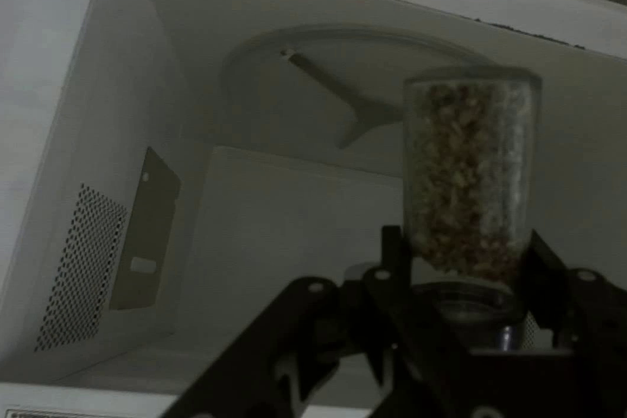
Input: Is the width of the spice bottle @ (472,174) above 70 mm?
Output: No.
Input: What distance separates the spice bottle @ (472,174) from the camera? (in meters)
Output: 0.13
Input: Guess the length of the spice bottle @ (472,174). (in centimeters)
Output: 8
